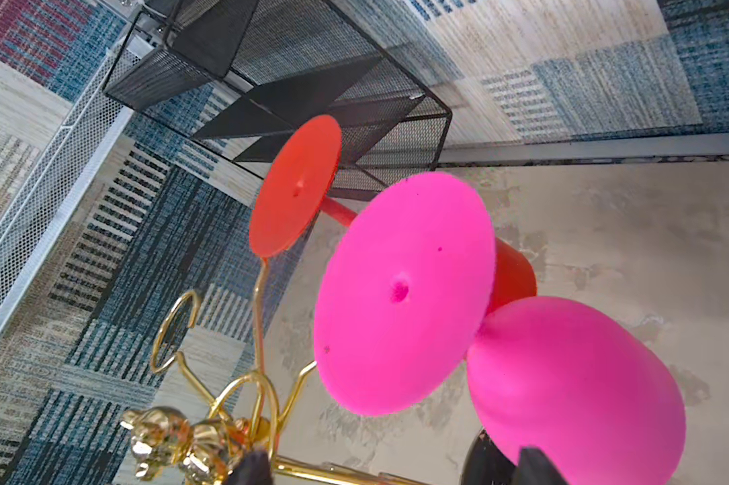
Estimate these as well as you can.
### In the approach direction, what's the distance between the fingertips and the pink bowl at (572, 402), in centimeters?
~6.4 cm

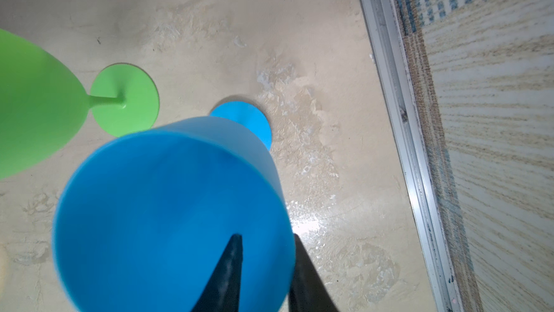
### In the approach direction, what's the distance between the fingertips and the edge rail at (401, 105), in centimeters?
~20.6 cm

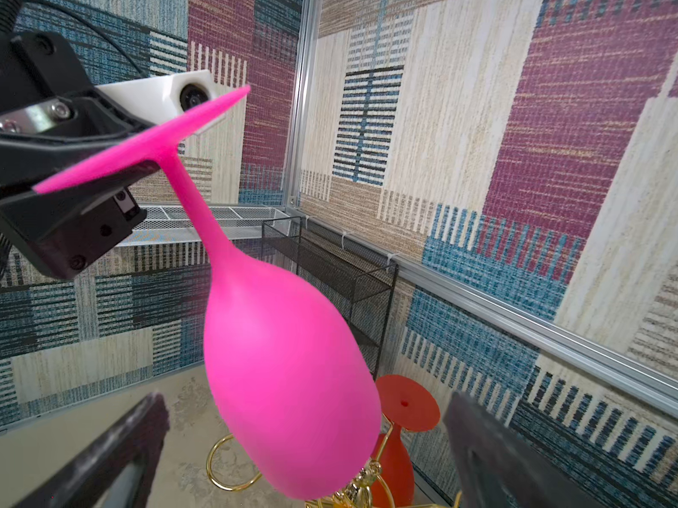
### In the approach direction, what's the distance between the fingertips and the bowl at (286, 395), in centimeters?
~1.8 cm

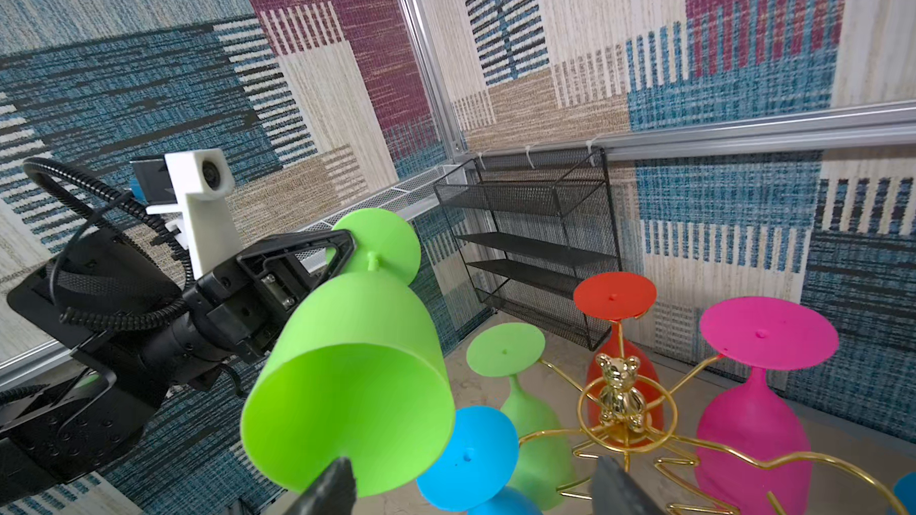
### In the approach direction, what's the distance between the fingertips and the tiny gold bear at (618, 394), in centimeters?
~11.7 cm

